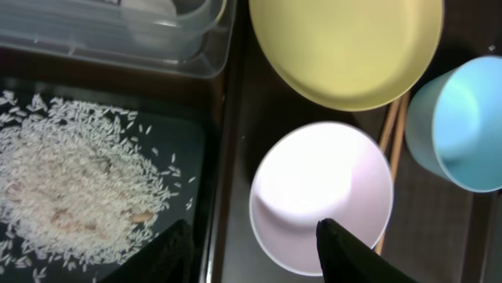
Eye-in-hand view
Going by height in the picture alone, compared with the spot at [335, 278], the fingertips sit higher.
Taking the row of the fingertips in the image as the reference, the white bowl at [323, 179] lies above it.
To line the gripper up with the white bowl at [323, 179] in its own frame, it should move 0.067 m to the right and 0.066 m down.
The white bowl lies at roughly 0.241 m from the camera.
